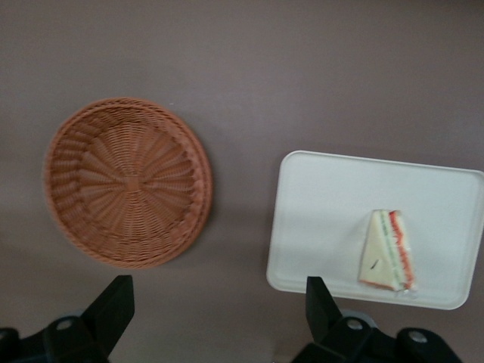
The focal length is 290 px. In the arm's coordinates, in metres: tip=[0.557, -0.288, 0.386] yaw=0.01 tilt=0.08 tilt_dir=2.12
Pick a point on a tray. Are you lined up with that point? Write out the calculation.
Tray: at (326, 226)
Where the gripper would land: (245, 194)
Error right in the image ≈ 0.149 m
Error up in the image ≈ -0.061 m
Image right, in the arm's axes = (cos(yaw), sin(yaw)) = (cos(0.01), sin(0.01)) = (1.000, 0.010)
Image up, in the arm's axes = (-sin(yaw), cos(yaw)) = (-0.010, 1.000)
Move = error right × image right + error up × image up = 0.149 × (1.000, 0.010) + (-0.061) × (-0.010, 1.000) = (0.150, -0.060) m
Goal = tip + move = (0.557, -0.288) + (0.150, -0.060) = (0.707, -0.348) m
Distance to move = √(0.150² + (-0.060)²) = 0.162 m
Lined up (within 0.02 m)? 0.162 ≥ 0.02, so no
